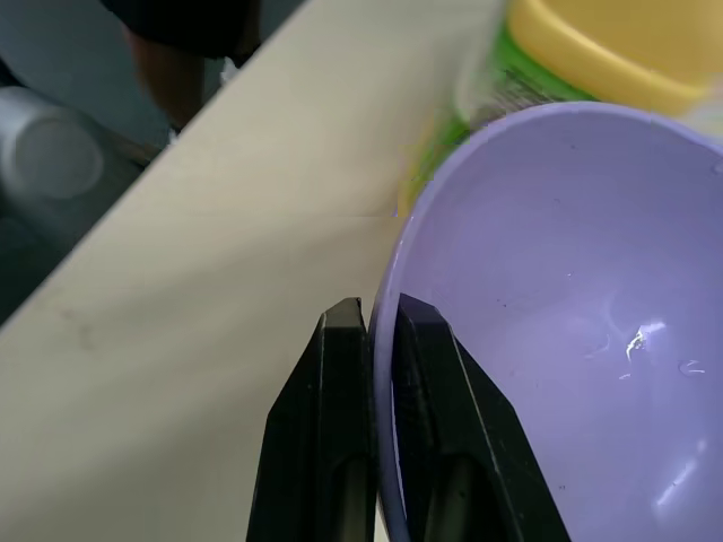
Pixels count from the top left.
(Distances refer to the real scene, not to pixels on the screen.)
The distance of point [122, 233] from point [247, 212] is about 6 cm.
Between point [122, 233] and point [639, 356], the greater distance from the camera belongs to point [122, 233].
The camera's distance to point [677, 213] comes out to 13 cm.
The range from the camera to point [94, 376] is 20 cm.
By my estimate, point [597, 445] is 13 cm from the camera.
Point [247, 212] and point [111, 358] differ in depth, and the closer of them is point [111, 358].
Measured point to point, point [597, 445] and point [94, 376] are 20 cm apart.
